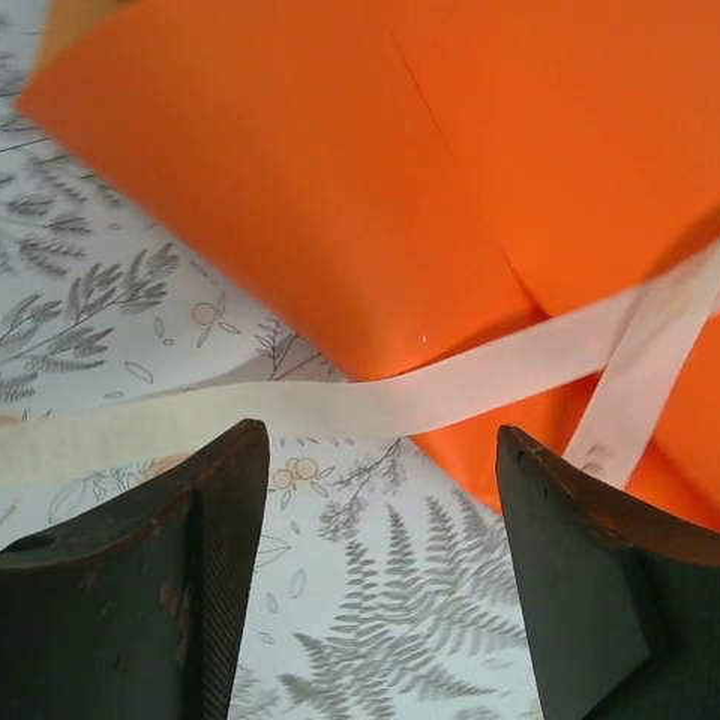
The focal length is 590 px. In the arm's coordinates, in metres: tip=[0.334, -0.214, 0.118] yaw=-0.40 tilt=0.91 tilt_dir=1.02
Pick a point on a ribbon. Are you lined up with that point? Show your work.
Ribbon: pixel (353, 402)
Where the gripper would land, going straight down: (338, 412)
Gap right in the picture ≈ 0.005 m
Gap up in the picture ≈ 0.004 m
Picture right, in the arm's axes = (cos(yaw), sin(yaw)) = (cos(-0.40), sin(-0.40)) = (0.921, -0.389)
Picture up, in the arm's axes = (-sin(yaw), cos(yaw)) = (0.389, 0.921)
Move = gap right × picture right + gap up × picture up = 0.005 × (0.921, -0.389) + 0.004 × (0.389, 0.921) = (0.006, 0.002) m
Goal = tip + move = (0.334, -0.214) + (0.006, 0.002) = (0.340, -0.212) m
Length of the move = √(0.006² + 0.002²) = 0.006 m
Lined up (within 0.02 m)? 0.006 < 0.02, so yes
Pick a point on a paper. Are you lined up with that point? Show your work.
Paper: pixel (501, 167)
Where the gripper would land, going straight down: (338, 412)
Gap right in the picture ≈ 0.059 m
Gap up in the picture ≈ 0.096 m
Picture right, in the arm's axes = (cos(yaw), sin(yaw)) = (cos(-0.40), sin(-0.40)) = (0.921, -0.389)
Picture up, in the arm's axes = (-sin(yaw), cos(yaw)) = (0.389, 0.921)
Move = gap right × picture right + gap up × picture up = 0.059 × (0.921, -0.389) + 0.096 × (0.389, 0.921) = (0.092, 0.065) m
Goal = tip + move = (0.334, -0.214) + (0.092, 0.065) = (0.426, -0.149) m
Length of the move = √(0.092² + 0.065²) = 0.113 m
Lined up (within 0.02 m)? 0.113 ≥ 0.02, so no
